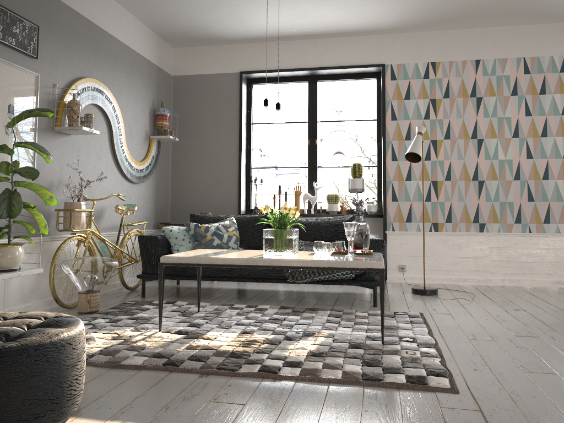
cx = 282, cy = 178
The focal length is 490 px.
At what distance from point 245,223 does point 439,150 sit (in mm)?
2488

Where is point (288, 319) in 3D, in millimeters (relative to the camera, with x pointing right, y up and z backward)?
(50, -1038, -3573)

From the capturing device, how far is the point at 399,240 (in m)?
5.77

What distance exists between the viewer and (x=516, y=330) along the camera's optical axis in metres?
3.35

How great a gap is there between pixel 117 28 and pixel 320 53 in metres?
2.43

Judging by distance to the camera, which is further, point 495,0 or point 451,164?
point 451,164

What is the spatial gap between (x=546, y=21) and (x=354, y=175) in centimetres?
279

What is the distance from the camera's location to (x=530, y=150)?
18.3 feet

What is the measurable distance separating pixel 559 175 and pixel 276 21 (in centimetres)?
365

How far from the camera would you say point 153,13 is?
5396 millimetres

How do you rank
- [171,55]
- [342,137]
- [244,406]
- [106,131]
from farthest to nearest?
[342,137] → [171,55] → [106,131] → [244,406]

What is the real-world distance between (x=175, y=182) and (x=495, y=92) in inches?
160

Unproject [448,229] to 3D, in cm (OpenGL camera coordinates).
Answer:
(193, -60, -567)

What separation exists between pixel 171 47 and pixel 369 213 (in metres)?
3.39

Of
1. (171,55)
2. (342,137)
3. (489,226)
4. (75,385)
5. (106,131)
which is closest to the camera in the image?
(75,385)

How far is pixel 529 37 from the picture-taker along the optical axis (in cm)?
566

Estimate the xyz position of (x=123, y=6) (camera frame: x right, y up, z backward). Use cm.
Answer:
(-170, 184, -521)

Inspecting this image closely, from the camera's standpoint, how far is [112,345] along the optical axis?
9.30 feet

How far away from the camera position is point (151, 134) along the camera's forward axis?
5.87m

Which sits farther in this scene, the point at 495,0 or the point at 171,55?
the point at 171,55

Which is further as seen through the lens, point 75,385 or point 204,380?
point 204,380

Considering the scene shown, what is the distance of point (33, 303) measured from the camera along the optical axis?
151 inches

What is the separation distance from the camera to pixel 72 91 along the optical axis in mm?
4316
